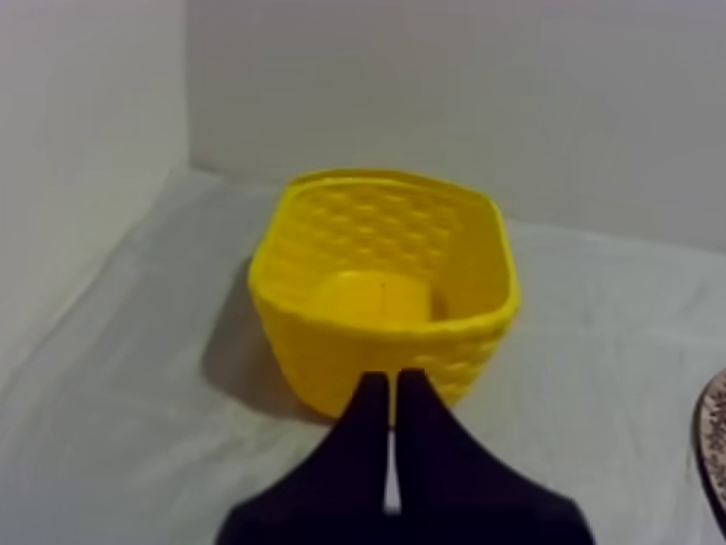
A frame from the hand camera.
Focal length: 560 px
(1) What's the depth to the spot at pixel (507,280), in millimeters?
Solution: About 397 millimeters.
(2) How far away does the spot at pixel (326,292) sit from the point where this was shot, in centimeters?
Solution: The depth is 55.4 centimeters.
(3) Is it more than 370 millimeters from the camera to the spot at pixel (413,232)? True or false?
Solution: true
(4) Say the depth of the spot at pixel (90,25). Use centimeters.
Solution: It's roughly 45.5 centimeters from the lens.
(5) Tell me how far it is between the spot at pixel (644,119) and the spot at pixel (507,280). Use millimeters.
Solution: That's roughly 386 millimeters.
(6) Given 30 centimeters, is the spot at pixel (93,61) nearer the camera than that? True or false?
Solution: false
